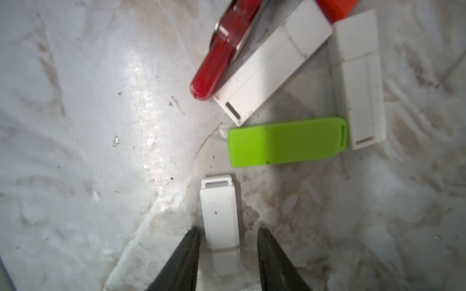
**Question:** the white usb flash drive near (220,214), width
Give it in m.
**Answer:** 0.019 m

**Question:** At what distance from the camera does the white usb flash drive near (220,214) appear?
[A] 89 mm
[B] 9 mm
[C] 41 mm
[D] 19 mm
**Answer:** A

